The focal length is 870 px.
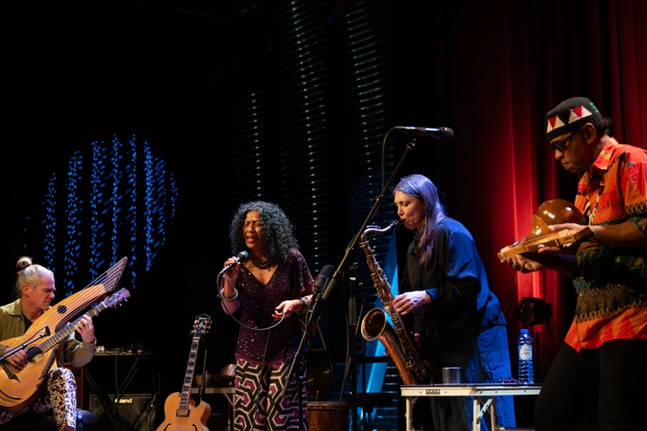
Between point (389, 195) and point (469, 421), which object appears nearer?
point (469, 421)

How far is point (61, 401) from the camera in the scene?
18.3 feet

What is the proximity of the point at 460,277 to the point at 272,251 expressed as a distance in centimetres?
115

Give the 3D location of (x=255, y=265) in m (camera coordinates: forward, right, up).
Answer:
(4.87, -0.39, -0.28)

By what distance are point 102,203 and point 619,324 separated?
6955 mm

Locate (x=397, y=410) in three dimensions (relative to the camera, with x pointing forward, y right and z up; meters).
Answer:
(7.58, 0.64, -1.70)

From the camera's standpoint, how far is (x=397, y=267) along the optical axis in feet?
24.4

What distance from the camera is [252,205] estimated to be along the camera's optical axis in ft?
16.2

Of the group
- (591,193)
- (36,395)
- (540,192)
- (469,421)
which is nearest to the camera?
(591,193)

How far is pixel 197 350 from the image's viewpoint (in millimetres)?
5929

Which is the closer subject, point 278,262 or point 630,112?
point 278,262

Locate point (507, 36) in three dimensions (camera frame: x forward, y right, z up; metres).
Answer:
(6.99, 1.46, 1.41)

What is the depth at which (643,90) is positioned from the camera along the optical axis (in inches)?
241

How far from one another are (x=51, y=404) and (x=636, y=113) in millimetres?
4466

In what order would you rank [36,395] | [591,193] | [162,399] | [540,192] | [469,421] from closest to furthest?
[591,193] < [469,421] < [36,395] < [540,192] < [162,399]

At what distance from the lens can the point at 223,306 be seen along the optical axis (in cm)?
480

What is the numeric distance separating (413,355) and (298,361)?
586 millimetres

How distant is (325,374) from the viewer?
6.70 metres

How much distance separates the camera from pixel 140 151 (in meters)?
9.27

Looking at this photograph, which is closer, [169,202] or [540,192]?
[540,192]

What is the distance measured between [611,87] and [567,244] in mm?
3685

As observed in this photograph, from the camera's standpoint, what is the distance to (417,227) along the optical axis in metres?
4.46

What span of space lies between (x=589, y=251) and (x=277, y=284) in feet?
6.66
